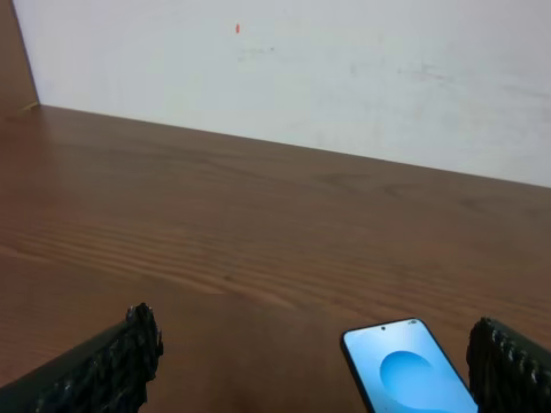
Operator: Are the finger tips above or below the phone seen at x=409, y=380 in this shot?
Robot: Above.
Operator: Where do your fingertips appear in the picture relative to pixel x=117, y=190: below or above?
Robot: Below.
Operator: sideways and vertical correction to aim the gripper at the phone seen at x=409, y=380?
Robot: Right: 3 inches, then down: 6 inches.
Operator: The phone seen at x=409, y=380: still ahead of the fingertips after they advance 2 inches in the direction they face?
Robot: Yep.
